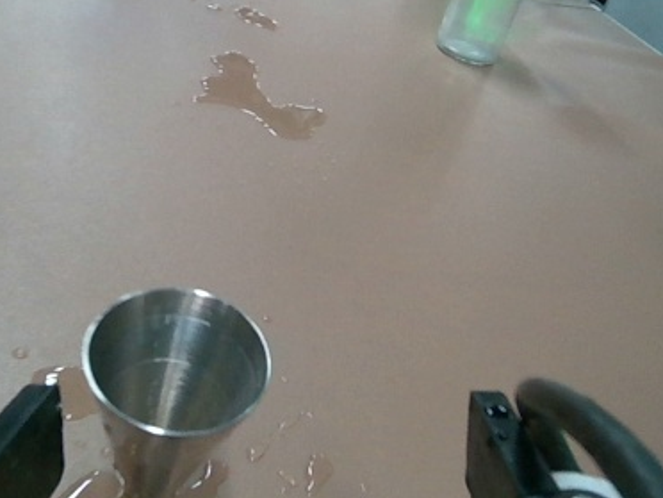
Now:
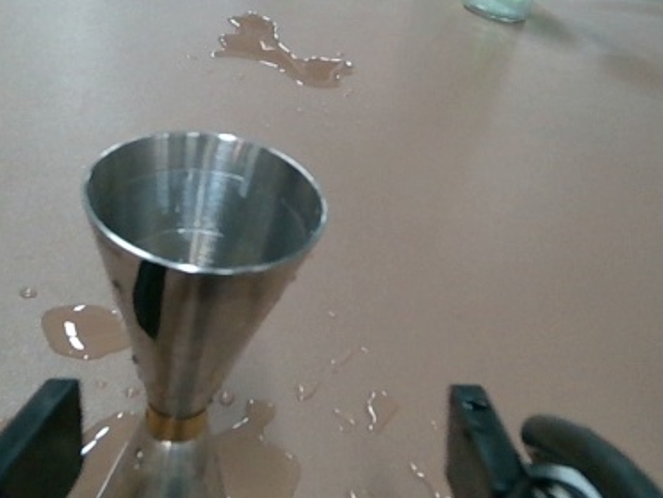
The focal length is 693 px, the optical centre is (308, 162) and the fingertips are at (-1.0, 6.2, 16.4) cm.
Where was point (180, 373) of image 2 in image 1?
[150, 479]
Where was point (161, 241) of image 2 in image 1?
[141, 370]
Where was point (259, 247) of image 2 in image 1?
[219, 379]
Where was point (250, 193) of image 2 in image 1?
[216, 337]
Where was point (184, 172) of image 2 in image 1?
[163, 317]
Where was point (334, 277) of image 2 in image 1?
[288, 342]
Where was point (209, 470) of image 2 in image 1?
out of view
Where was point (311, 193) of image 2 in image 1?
[261, 354]
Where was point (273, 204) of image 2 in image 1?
[233, 348]
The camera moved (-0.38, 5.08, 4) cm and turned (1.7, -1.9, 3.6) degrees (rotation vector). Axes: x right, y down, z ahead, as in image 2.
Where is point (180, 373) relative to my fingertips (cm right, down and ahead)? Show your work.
Same point in image 1: (150, 479)
Lens distortion: small
With the camera's turn undone = (150, 479) rotated by (-1.7, 1.9, -3.6) degrees = (193, 511)
Disparity in y = 511 - 373 = 138 px
Pixels from centre = 511 - 162 = 349 px
Depth = (focal length * move down - pixels from centre * move ahead) / disparity = (693 * 5.08 - 349 * 4) / 138 = (3520.44 - 1396) / 138 = 2124.44 / 138 = 15.4 cm
Right of the camera = (x - centre x) * depth / focal length = (180 - 308) * 15.4 / 693 = -2.8 cm
Down from the camera = (y - centre y) * depth / focal length = (373 - 162) * 15.4 / 693 = 4.7 cm
From the fingertips = (right, down, depth) - fingertips = (-2.8, 4.7, 15.4) - (-1.0, 6.2, 16.4) = (-1.8, -1.5, -1.0) cm
Would the fingertips close on that exact spot? maybe
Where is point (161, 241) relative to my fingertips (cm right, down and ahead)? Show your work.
Same point in image 1: (141, 370)
Lens distortion: small
With the camera's turn undone = (141, 370) rotated by (-1.7, 1.9, -3.6) degrees = (178, 400)
Disparity in y = 400 - 241 = 159 px
Pixels from centre = 400 - 162 = 238 px
Depth = (focal length * move down - pixels from centre * move ahead) / disparity = (693 * 5.08 - 238 * 4) / 159 = (3520.44 - 952) / 159 = 2568.44 / 159 = 16.2 cm
Right of the camera = (x - centre x) * depth / focal length = (161 - 308) * 16.2 / 693 = -3.4 cm
Down from the camera = (y - centre y) * depth / focal length = (241 - 162) * 16.2 / 693 = 1.8 cm
From the fingertips = (right, down, depth) - fingertips = (-3.4, 1.8, 16.2) - (-1.0, 6.2, 16.4) = (-2.4, -4.4, -0.2) cm
Would the fingertips close on that exact spot? no
